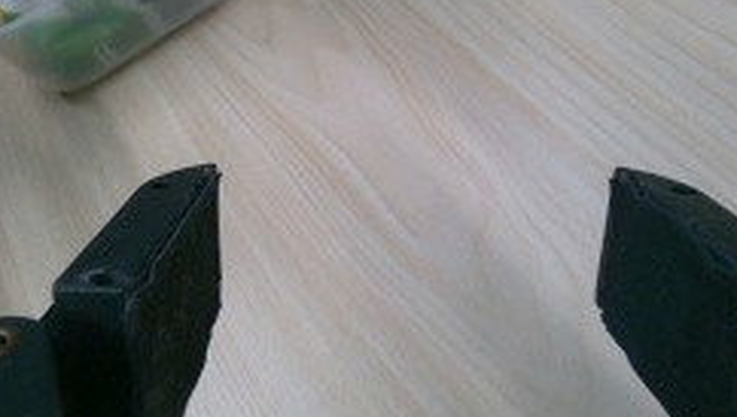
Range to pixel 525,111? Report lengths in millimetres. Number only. 226
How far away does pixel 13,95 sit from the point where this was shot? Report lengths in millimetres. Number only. 300
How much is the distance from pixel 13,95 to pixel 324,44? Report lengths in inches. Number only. 6.0
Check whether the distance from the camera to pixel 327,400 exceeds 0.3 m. No
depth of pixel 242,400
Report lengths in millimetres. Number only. 204
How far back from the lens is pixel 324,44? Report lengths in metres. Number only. 0.265
